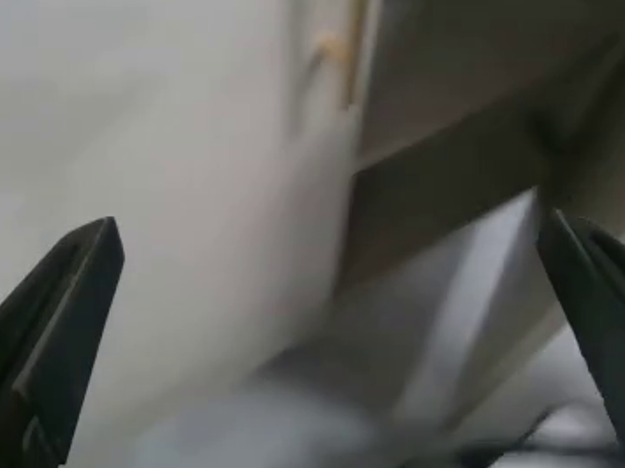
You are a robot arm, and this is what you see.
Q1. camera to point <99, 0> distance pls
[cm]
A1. Around 21.7 cm

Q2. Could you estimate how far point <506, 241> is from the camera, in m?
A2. Around 0.920 m

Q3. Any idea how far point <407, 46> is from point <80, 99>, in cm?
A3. Around 45.0 cm

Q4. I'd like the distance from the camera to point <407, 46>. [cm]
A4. Around 62.1 cm

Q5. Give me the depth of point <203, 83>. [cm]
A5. Around 28.5 cm

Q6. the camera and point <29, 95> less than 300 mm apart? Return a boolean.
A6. True

